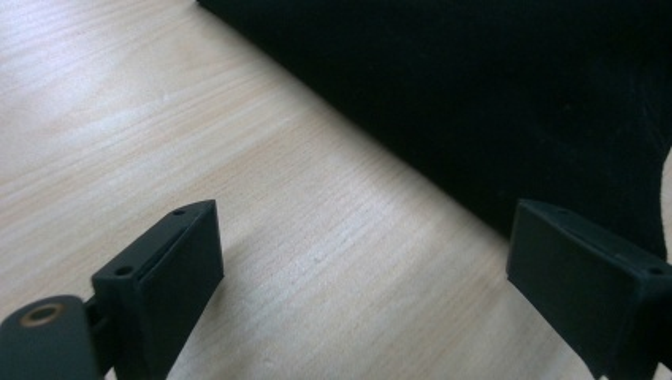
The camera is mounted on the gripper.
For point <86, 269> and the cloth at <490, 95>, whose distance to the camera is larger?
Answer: My answer is the cloth at <490, 95>.
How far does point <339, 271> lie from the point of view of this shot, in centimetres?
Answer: That's 11.3 centimetres.
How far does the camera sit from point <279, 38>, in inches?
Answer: About 6.5 inches from the camera.
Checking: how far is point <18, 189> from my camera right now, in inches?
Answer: Roughly 4.8 inches from the viewpoint.
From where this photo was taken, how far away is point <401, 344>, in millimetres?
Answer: It's about 103 millimetres away.
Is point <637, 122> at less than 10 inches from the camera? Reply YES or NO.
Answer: YES
